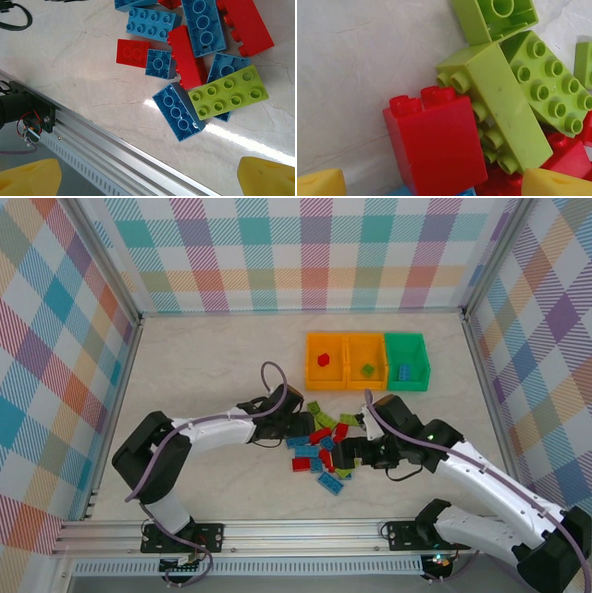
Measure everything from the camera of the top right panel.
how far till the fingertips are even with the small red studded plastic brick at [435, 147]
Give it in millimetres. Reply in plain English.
Approx. 10 mm.

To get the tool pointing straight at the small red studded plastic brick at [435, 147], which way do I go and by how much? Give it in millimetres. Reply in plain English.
It needs 1 mm right and 8 mm up.

